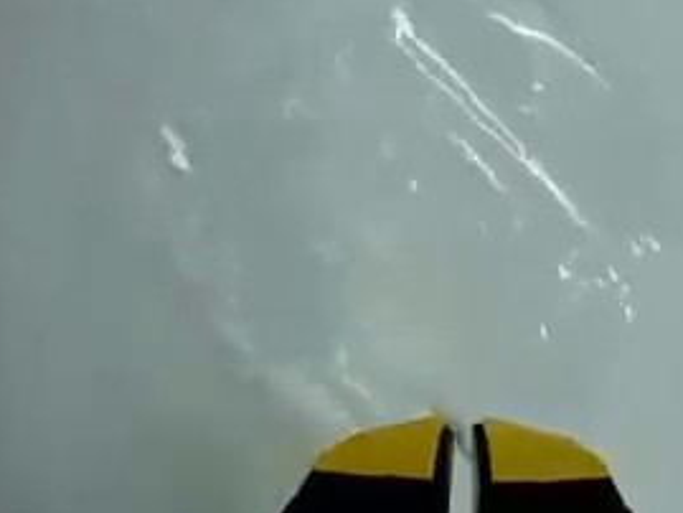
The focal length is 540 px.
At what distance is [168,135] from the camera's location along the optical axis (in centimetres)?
15.6

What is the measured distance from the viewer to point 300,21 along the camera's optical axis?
189 millimetres

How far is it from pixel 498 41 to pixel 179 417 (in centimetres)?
20.7

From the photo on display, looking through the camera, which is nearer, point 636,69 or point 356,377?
point 356,377

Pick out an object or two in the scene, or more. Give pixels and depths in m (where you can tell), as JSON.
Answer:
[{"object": "clear plastic zip bag", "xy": [407, 171]}, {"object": "white table", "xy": [52, 349], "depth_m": 0.126}]

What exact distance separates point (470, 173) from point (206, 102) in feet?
0.326

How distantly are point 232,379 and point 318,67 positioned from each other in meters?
0.111

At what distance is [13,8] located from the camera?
14.5 cm

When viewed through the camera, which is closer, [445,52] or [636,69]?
[445,52]

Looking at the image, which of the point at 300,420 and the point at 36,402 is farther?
the point at 300,420

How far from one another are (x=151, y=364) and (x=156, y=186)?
0.050 metres

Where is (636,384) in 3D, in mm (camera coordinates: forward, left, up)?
(193, -116, -57)

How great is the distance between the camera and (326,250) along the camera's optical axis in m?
0.165

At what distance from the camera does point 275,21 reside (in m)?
0.184

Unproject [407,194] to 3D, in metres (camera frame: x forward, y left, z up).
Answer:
(0.182, -0.022, 0.021)

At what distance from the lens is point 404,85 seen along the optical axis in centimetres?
19.8

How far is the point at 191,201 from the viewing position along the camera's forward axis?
153mm

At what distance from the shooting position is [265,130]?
0.170m
